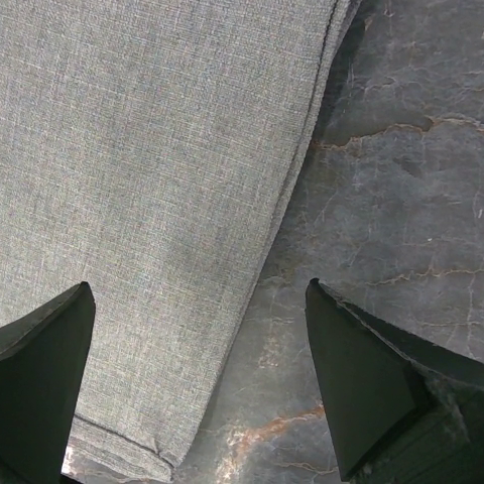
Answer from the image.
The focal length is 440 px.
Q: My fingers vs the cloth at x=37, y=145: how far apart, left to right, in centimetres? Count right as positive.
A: -7.2
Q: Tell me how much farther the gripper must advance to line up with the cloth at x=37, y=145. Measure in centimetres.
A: 7.4
